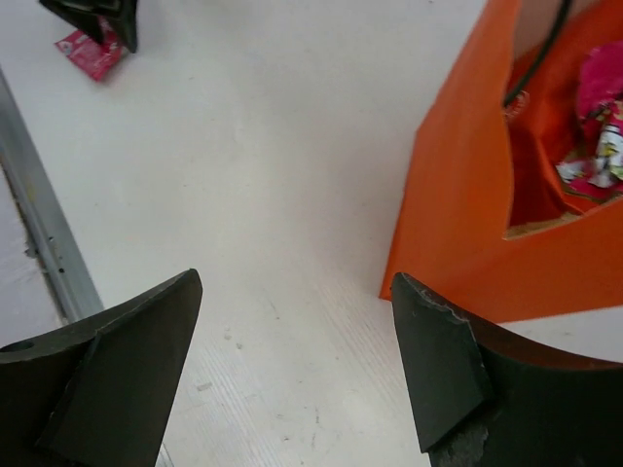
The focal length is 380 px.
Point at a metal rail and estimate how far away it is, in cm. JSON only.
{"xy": [44, 234], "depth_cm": 42.7}
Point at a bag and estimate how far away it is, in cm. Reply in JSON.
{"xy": [467, 215], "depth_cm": 19.1}
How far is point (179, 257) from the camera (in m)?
0.41
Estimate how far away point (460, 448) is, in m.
0.08
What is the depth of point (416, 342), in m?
0.12
